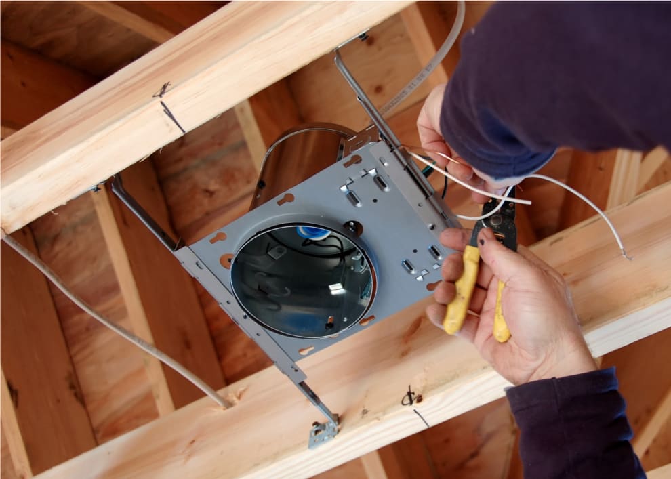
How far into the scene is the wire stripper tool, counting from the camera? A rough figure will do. It's roughly 1030 mm from the lens.
